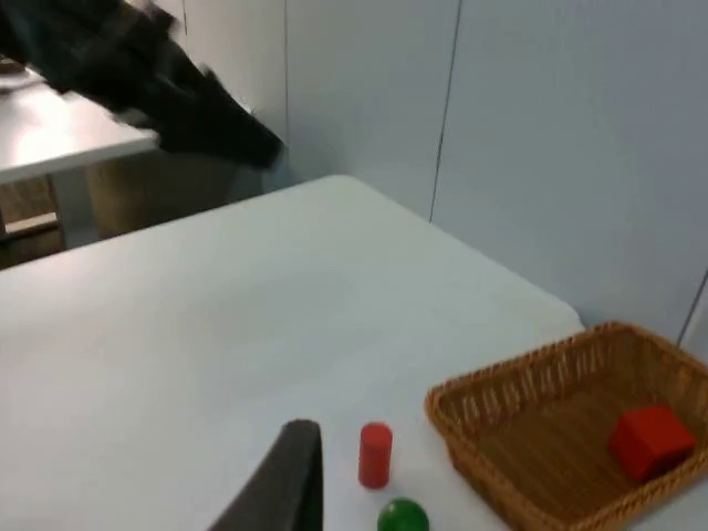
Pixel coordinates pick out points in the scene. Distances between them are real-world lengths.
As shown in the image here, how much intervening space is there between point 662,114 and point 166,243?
649 millimetres

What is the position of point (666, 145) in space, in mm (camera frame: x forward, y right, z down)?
(709, 327, -145)

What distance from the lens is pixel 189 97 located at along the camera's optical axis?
1.356ft

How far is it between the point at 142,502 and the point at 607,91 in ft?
2.080

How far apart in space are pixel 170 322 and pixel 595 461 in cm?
49.6

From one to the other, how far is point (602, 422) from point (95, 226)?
95.9 centimetres

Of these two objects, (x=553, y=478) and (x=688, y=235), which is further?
(x=688, y=235)

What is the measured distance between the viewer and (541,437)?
0.680m

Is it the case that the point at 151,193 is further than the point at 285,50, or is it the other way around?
the point at 151,193

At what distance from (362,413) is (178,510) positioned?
20.5cm

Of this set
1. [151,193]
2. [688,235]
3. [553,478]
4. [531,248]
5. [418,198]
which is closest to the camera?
[553,478]

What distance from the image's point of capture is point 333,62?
112.1 cm

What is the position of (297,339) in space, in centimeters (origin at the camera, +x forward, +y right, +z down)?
(79.9, -6.6, 6.5)

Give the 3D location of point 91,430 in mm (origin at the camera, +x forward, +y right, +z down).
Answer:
(667, -256, 144)

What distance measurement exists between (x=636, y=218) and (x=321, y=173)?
63.1 cm

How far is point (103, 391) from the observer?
713mm

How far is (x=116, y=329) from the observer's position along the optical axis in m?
0.798

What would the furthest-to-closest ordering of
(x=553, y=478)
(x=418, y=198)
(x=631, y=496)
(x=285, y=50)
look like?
1. (x=285, y=50)
2. (x=418, y=198)
3. (x=553, y=478)
4. (x=631, y=496)

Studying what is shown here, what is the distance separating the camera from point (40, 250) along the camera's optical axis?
2044 mm

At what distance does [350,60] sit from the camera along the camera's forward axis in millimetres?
1086

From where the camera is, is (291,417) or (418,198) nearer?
(291,417)

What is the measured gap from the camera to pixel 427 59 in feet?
3.119

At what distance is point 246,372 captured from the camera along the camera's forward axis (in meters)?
0.748
